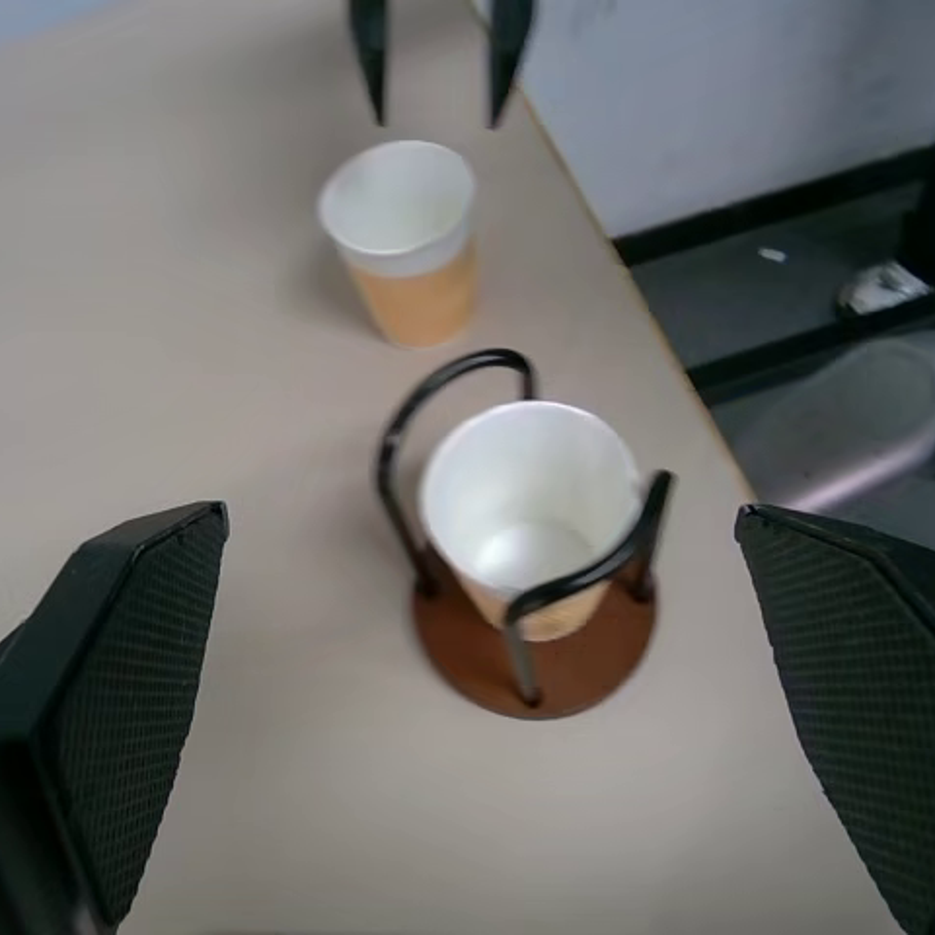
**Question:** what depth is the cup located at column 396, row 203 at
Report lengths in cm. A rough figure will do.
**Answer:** 36 centimeters.

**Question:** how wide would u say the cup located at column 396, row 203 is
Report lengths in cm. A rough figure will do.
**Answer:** 6 centimeters.

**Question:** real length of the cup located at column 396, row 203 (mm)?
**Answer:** 95 millimeters.

